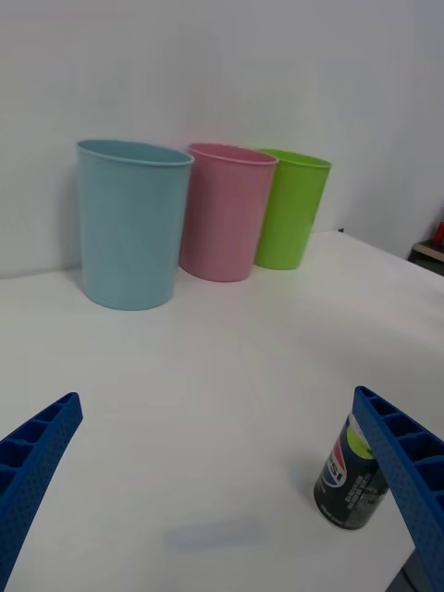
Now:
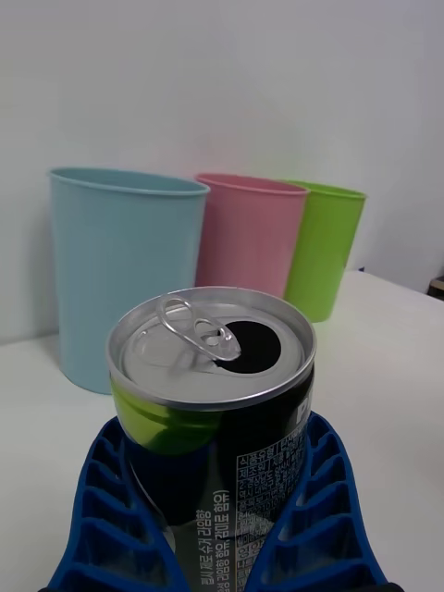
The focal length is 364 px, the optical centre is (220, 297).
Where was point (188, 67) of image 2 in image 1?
[183, 54]
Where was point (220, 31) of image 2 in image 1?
[210, 24]
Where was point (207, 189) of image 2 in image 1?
[192, 159]
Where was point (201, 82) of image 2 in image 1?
[194, 67]
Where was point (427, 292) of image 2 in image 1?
[408, 255]
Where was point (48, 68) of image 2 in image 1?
[73, 61]
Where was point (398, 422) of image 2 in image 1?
[328, 339]
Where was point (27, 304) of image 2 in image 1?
[56, 244]
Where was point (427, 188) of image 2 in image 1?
[409, 156]
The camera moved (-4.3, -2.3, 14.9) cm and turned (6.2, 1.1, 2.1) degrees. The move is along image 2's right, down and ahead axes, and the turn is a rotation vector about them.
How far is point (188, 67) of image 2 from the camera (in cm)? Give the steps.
Same point in image 1: (183, 54)
Lens distortion: small
Without the rotation = (183, 54) rotated by (-6.2, -1.1, -2.1) degrees = (171, 108)
Disparity in y = 108 - 67 = 41 px
Pixels from centre = 108 - 297 = -189 px
Depth = (focal length * move down - pixels from centre * move ahead) / disparity = (364 * (-2.3) - (-189) * 14.9) / 41 = (-837.2 - (-2816.1)) / 41 = 1978.9 / 41 = 48.3 cm
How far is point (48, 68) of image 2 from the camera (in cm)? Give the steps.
Same point in image 1: (73, 61)
Lens distortion: small
Without the rotation = (73, 61) rotated by (-6.2, -1.1, -2.1) degrees = (66, 117)
Disparity in y = 117 - 68 = 49 px
Pixels from centre = 117 - 297 = -180 px
Depth = (focal length * move down - pixels from centre * move ahead) / disparity = (364 * (-2.3) - (-180) * 14.9) / 49 = (-837.2 - (-2682)) / 49 = 1844.8 / 49 = 37.6 cm
